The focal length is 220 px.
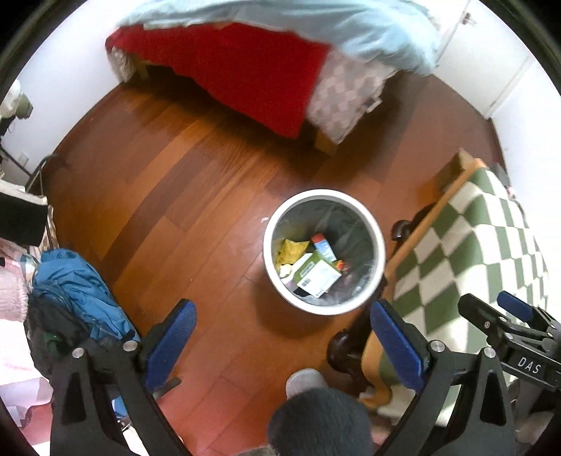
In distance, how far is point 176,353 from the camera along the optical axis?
0.09 meters

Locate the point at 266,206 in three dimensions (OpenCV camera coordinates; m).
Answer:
(-0.055, -0.108, 0.724)

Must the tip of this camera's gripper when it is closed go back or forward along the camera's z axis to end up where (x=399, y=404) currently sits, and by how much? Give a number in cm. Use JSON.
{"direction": "forward", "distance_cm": 8.1}

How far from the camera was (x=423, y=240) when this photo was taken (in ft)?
1.52

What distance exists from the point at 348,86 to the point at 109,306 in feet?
2.99

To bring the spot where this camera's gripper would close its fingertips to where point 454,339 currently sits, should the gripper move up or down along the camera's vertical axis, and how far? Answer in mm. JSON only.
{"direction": "down", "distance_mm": 113}

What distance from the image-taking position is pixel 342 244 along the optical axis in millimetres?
547

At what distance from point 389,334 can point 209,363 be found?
63.6 cm

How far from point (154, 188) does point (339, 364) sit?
892 millimetres

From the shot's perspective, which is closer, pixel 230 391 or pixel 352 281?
pixel 352 281

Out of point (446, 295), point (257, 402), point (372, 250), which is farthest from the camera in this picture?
point (257, 402)

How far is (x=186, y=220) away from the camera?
68.6 centimetres

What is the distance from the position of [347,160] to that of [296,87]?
0.38m

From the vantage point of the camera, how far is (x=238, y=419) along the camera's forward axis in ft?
1.64

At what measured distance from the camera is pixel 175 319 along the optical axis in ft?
0.30

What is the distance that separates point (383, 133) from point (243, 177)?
72.3 cm

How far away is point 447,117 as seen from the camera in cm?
109.7

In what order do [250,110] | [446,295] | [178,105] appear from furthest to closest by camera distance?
[178,105]
[250,110]
[446,295]

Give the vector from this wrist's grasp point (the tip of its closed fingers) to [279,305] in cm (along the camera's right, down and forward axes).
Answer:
(-0.8, 16.8, 49.9)

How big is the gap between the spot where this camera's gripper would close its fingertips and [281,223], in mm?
323

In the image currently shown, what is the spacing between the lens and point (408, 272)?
18.13 inches

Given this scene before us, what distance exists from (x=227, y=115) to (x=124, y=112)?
683mm

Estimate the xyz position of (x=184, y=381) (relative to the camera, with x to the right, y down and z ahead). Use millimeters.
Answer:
(-313, 455, 524)

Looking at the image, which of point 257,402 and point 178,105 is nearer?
point 257,402

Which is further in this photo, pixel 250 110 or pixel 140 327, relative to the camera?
pixel 250 110

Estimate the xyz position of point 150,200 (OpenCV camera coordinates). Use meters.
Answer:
(-0.500, -0.144, 0.697)

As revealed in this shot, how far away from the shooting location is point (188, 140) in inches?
31.01
